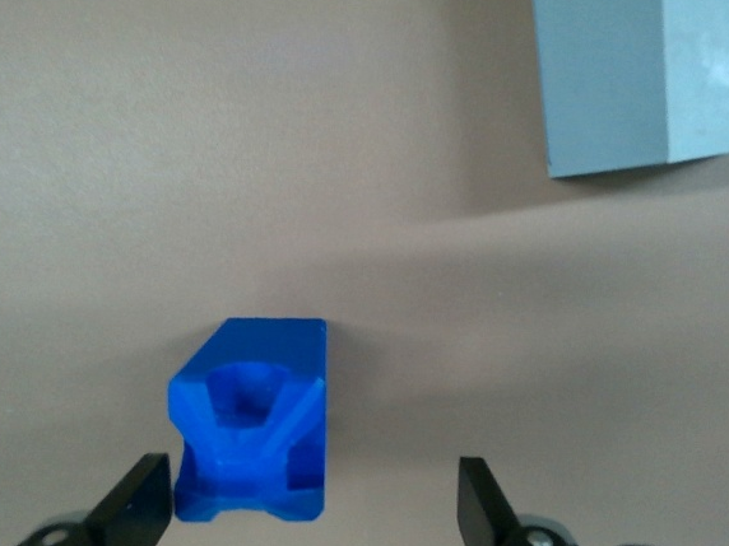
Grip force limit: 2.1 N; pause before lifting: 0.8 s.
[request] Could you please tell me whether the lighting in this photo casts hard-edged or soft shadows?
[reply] The lighting casts soft, blurry-edged shadows.
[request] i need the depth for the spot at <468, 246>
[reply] Roughly 8.7 inches
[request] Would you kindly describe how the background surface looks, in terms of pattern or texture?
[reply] It is a plain, beige-grey surface with a faintly grainy look and no bold pattern.
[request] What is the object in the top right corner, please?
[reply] A pale blue-grey angular block
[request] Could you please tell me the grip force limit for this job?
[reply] The grip force limit is 2.1 N.
